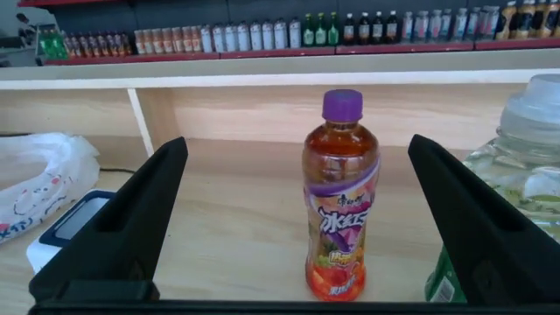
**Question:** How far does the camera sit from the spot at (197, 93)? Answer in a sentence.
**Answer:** I'd estimate 23.5 in.

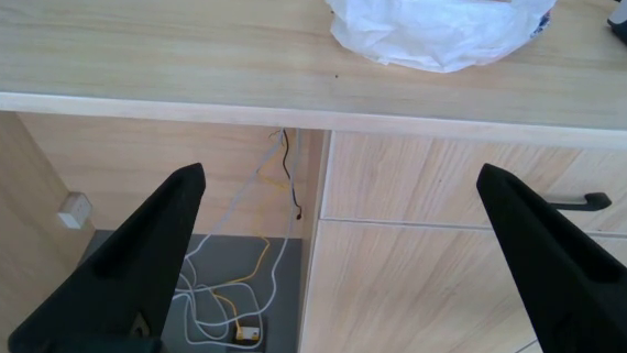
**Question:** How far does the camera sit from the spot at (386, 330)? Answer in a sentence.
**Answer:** I'd estimate 25.0 in.

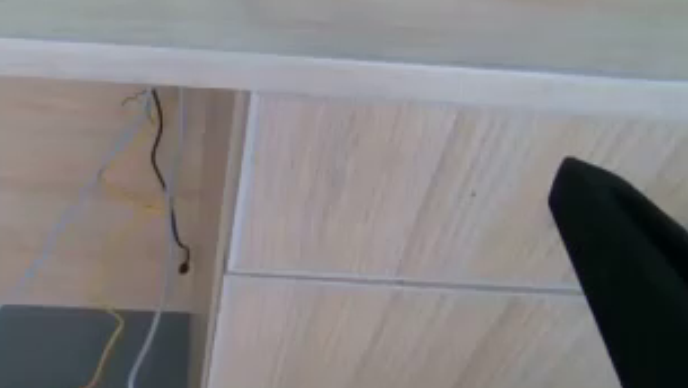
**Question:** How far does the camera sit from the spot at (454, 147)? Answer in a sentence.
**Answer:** I'd estimate 13.6 in.

